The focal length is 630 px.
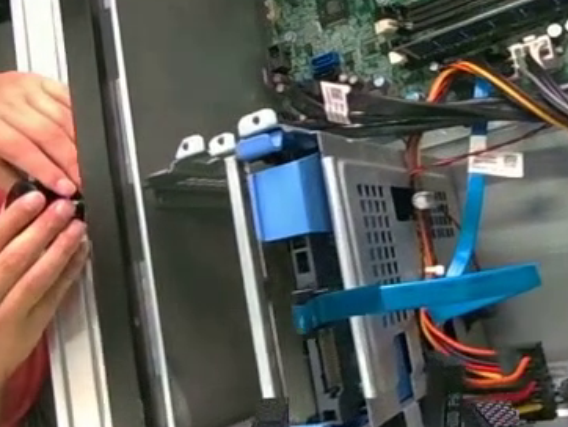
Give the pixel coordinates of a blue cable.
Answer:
(422, 297)

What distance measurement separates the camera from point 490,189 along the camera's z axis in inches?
13.40

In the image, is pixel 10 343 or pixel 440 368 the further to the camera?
pixel 10 343

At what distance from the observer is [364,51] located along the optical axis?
366 millimetres

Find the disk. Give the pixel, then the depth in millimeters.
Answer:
[286, 193], 228 millimeters

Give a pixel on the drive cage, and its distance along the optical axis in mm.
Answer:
(385,256), 253 mm

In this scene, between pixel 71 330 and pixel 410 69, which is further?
pixel 71 330

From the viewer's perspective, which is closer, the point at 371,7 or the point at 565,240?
the point at 565,240

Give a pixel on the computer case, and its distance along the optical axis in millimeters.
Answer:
(154,35), 295 millimeters

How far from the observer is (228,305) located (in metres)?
0.319

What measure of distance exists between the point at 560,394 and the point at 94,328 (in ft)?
1.230

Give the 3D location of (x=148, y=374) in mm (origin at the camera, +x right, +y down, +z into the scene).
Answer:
(-52, 62, 250)

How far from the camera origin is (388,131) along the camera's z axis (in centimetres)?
29.4

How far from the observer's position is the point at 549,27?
29.5 cm

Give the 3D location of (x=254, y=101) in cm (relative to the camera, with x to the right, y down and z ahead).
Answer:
(-1.7, -6.7, 37.3)

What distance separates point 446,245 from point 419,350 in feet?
0.200

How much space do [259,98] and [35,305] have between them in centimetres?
24.7

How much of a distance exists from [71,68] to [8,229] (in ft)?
0.810

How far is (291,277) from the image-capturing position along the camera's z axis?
23.2 cm

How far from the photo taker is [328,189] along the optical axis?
0.751ft

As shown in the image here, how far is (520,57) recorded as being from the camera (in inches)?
11.44
